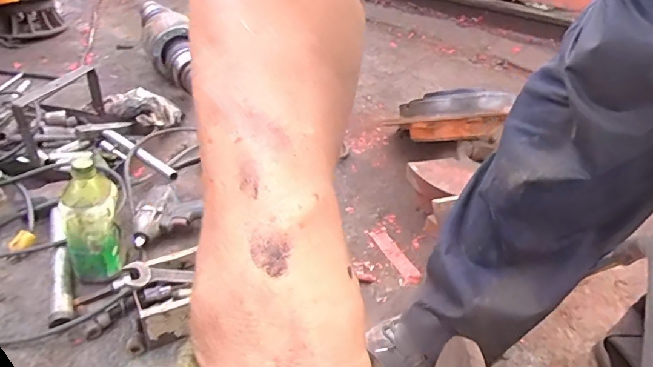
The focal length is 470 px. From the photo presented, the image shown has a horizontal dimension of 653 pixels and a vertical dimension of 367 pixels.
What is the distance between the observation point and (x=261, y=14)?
0.198 m

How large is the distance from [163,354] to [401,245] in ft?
1.490

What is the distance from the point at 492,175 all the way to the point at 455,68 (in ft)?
3.463

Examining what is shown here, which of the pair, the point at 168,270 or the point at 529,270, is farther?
the point at 168,270

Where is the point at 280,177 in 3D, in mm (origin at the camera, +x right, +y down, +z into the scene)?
(-17, -2, 170)

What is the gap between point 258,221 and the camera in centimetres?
16.4

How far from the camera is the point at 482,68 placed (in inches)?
59.24

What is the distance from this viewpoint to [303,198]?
0.168m

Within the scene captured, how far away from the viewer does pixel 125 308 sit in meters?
0.724

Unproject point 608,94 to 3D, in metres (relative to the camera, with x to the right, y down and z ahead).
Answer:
(0.259, -0.082, 0.429)

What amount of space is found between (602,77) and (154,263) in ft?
2.054

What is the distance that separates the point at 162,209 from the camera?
845 mm

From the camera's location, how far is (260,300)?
154 mm

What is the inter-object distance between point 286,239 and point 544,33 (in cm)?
165.7

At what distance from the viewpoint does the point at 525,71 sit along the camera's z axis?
4.690 feet

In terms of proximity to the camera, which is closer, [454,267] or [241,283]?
[241,283]

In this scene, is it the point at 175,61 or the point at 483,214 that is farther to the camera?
the point at 175,61

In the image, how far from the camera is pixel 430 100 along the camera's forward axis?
39.43 inches

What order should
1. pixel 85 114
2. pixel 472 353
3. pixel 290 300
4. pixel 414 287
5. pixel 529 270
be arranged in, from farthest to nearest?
pixel 85 114 > pixel 414 287 > pixel 529 270 > pixel 472 353 > pixel 290 300

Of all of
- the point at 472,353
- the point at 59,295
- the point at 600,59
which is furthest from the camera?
the point at 59,295

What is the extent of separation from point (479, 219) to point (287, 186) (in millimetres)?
484

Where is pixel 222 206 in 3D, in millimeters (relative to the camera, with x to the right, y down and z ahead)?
(-39, 9, 177)

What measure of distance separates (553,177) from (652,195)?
13.3cm
